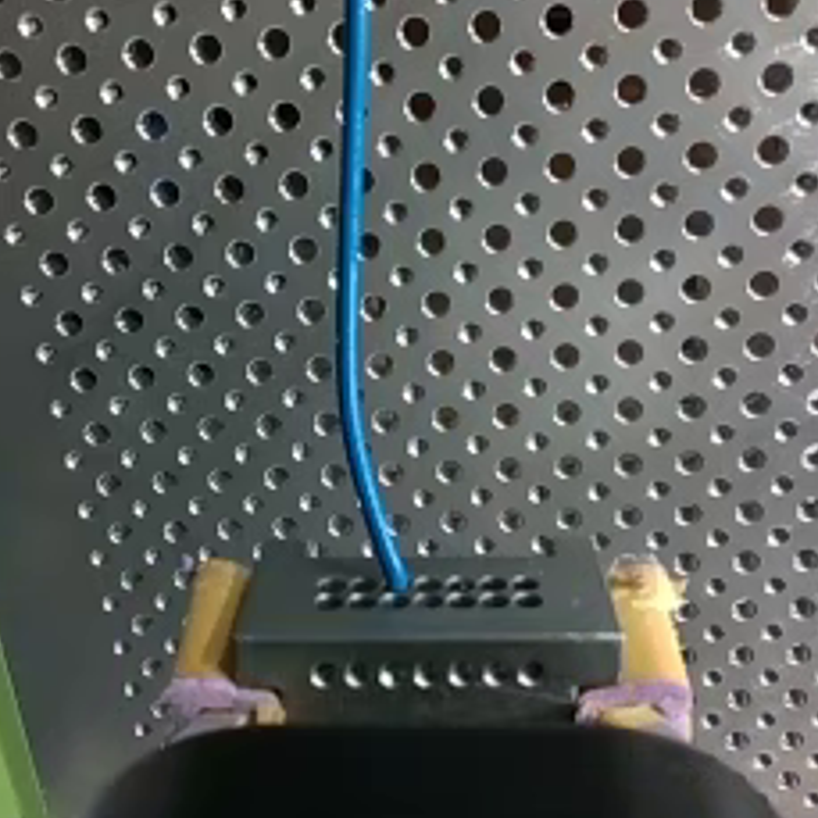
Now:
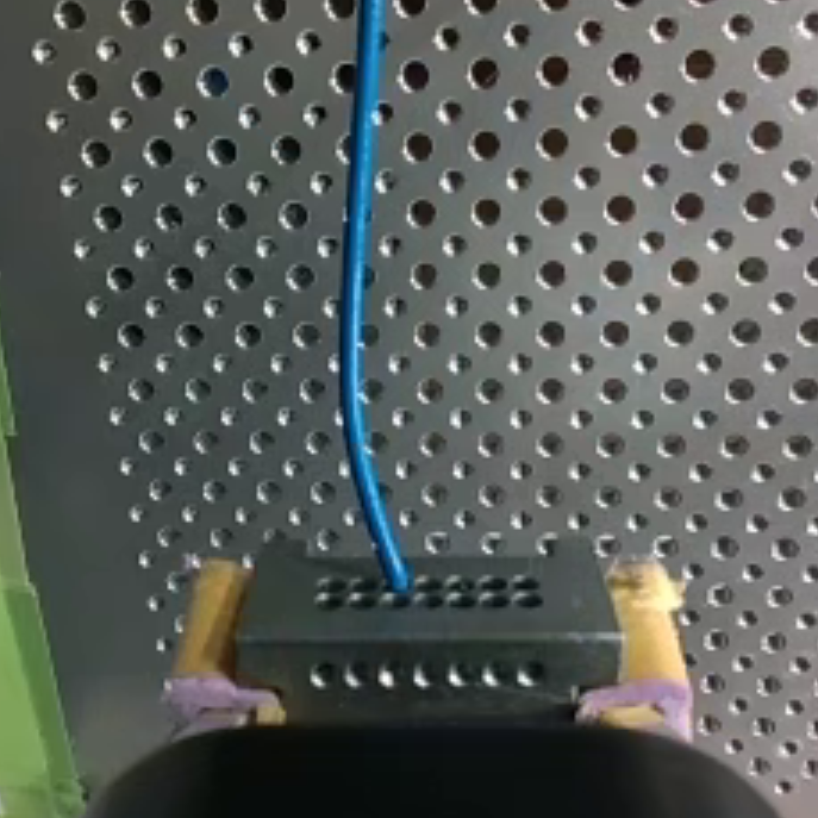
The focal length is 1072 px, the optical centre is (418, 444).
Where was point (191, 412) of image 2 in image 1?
[148, 453]
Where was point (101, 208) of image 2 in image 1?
[47, 255]
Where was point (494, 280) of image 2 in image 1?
[444, 308]
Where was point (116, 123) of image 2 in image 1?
[57, 169]
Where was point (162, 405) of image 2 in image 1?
[118, 448]
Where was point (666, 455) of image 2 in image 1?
[623, 474]
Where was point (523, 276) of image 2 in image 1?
[471, 304]
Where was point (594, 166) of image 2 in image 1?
[535, 193]
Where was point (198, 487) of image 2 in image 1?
[158, 528]
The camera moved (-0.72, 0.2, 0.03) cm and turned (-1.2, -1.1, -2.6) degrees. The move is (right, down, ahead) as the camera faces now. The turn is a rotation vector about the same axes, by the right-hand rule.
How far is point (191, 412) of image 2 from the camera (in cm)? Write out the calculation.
Same point in image 1: (148, 453)
Lens distortion: small
Corrected for the turn = (148, 453) rotated by (1.2, 1.1, 2.6) degrees = (170, 419)
Disparity in x = 170 − 191 = -21 px
Pixels from centre = 170 − 418 = -248 px
Depth = (focal length × move right − pixels from centre × move ahead) / disparity = (1072 × (-0.72) − (-248) × 0.03) / (-21) = (-771.84 − (-7.44)) / (-21) = -764.4 / (-21) = 36.4 cm
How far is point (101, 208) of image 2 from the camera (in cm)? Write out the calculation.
Same point in image 1: (47, 255)
Lens distortion: small
Corrected for the turn = (47, 255) rotated by (1.2, 1.1, 2.6) degrees = (78, 217)
Disparity in x = 78 − 101 = -23 px
Pixels from centre = 78 − 418 = -340 px
Depth = (focal length × move right − pixels from centre × move ahead) / disparity = (1072 × (-0.72) − (-340) × 0.03) / (-23) = (-771.84 − (-10.2)) / (-23) = -761.64 / (-23) = 33.1 cm
